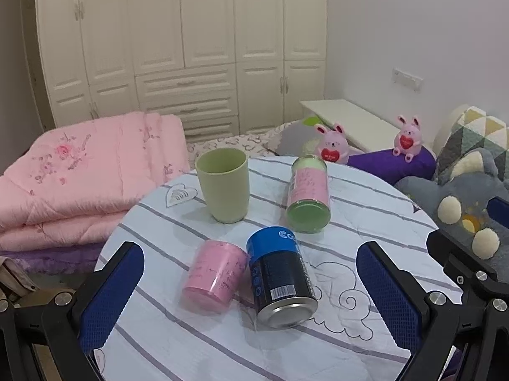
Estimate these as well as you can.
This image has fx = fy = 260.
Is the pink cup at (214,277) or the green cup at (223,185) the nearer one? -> the pink cup
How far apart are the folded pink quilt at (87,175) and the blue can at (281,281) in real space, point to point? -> ~88.1 centimeters
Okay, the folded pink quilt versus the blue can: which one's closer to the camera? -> the blue can
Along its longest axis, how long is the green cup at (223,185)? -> ~11.9 centimeters
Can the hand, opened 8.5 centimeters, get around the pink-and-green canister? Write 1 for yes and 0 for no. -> 1
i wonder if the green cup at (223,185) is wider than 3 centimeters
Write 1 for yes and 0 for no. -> 1
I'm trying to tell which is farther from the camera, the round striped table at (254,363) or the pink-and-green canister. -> the pink-and-green canister
